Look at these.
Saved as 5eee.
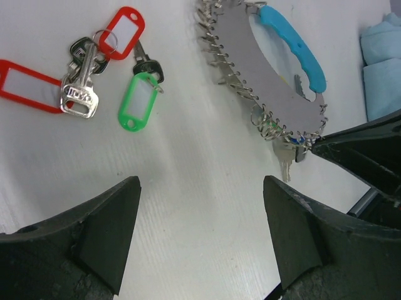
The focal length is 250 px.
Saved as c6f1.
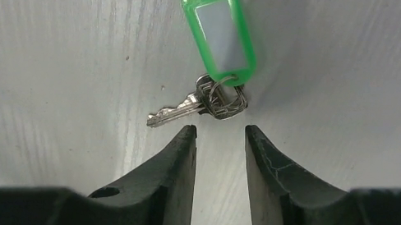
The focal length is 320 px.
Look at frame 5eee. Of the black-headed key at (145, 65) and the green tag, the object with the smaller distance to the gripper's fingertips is the green tag.
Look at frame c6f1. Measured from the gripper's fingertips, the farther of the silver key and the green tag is the green tag.
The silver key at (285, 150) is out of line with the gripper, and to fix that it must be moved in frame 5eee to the left.
